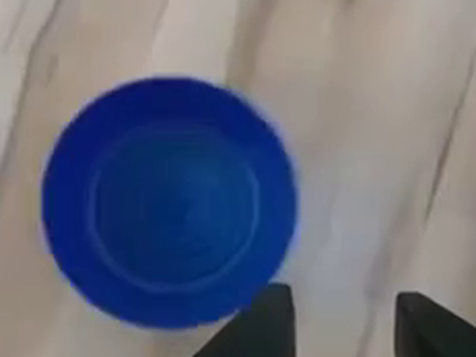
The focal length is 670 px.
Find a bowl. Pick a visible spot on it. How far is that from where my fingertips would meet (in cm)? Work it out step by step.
Where the fingertips would meet: pixel (351, 319), depth ~ 11.0 cm
Bowl: pixel (172, 201), depth ~ 35.9 cm
Forward = object depth - fingertip depth = 35.9 - 11.0 = 24.9 cm
Right of the fingertips ~ -7.3 cm
Down from the fingertips ~ -2.0 cm
Total distance = sqrt(forward**2 + right**2 + down**2) = sqrt(24.9**2 + (-7.3)**2 + (-2.0)**2) = 26.0 cm
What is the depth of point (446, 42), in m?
0.389
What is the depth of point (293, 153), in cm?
37.1
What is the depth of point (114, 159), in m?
0.353
